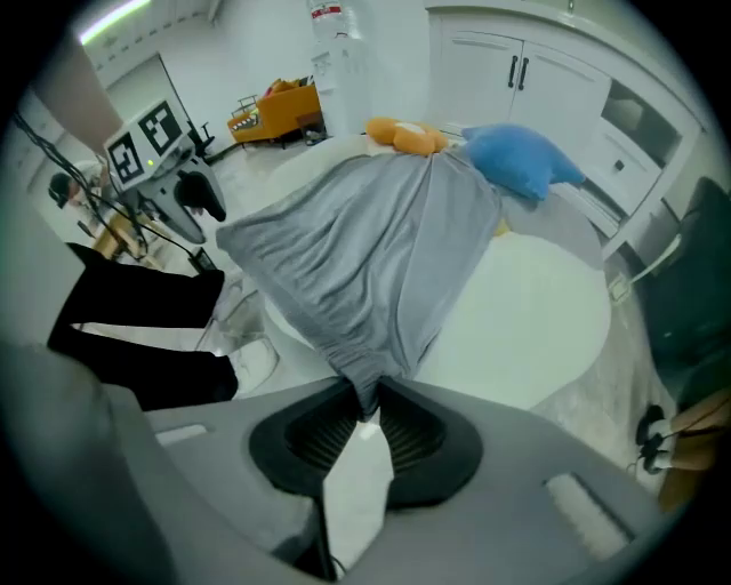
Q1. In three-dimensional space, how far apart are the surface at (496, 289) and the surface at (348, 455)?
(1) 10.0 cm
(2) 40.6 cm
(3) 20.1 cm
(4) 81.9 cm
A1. (2)

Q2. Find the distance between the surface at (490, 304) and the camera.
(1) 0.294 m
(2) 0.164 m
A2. (2)

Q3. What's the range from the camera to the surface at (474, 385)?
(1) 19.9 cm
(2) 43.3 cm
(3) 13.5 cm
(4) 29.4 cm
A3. (3)

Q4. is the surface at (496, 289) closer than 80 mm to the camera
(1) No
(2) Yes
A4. (1)

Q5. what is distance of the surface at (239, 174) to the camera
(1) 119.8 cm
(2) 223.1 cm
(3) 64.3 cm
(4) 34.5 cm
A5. (1)

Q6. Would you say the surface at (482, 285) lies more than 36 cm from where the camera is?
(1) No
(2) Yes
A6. (1)

